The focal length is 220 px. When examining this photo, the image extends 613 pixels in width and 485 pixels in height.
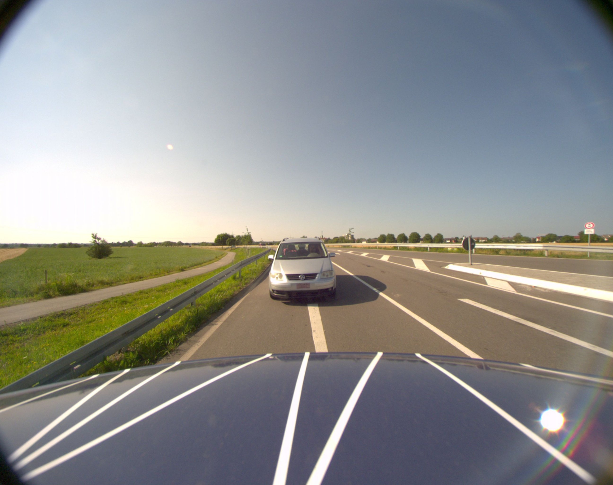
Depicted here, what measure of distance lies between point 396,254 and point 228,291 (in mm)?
15829

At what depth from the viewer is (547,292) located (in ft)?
18.9

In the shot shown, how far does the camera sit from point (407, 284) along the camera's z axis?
7.58 metres

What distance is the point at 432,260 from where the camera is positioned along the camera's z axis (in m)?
14.1

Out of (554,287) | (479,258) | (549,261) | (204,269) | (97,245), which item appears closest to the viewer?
(554,287)

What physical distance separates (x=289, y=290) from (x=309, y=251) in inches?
94.3

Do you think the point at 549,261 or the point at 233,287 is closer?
the point at 233,287

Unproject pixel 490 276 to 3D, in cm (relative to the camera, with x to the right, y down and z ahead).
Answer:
(660, 112, 777)

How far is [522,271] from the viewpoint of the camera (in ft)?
29.7

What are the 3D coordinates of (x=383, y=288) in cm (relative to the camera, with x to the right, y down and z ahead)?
(247, 143, 706)

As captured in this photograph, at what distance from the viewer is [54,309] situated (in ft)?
27.0

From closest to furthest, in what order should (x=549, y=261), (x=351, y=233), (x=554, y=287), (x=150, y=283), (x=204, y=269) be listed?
(x=554, y=287) → (x=549, y=261) → (x=150, y=283) → (x=204, y=269) → (x=351, y=233)

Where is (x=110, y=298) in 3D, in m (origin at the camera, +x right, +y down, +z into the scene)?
(-9.29, 2.50, 10.13)

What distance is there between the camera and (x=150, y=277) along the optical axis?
708 inches

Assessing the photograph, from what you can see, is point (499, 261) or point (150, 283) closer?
point (499, 261)

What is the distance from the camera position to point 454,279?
816 cm

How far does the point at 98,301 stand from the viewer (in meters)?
9.41

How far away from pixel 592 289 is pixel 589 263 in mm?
8257

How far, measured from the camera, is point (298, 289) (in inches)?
198

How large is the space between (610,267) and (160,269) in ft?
103

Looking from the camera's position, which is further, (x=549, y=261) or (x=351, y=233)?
(x=351, y=233)

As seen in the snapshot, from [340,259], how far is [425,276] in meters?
7.89

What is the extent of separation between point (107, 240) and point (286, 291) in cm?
7310
